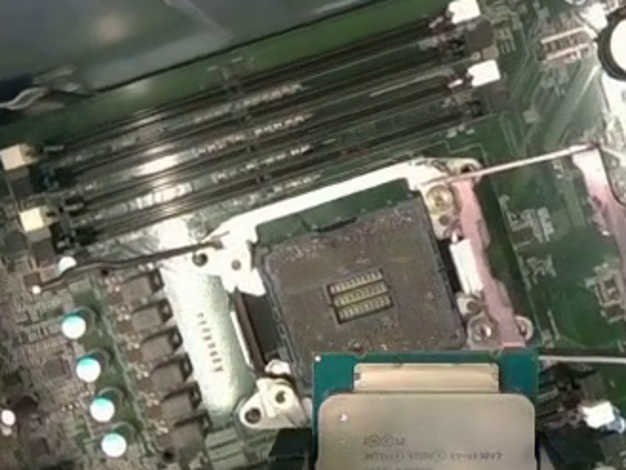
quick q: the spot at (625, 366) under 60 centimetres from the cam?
yes
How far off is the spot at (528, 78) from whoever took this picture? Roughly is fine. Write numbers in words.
twenty-four centimetres
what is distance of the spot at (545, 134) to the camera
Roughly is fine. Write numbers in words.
twenty-five centimetres
